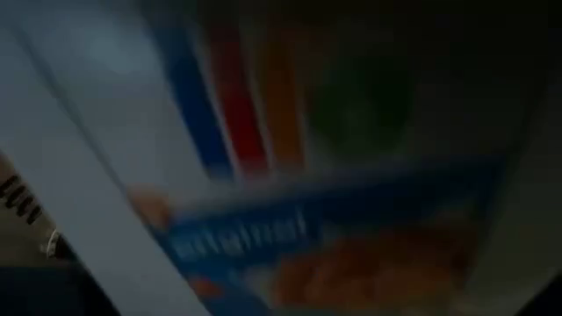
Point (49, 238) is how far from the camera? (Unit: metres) roughly 0.232 metres
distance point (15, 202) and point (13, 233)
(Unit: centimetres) roughly 2.3 centimetres
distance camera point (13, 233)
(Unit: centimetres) roughly 20.9 centimetres
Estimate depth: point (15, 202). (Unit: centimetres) roughly 20.7 centimetres
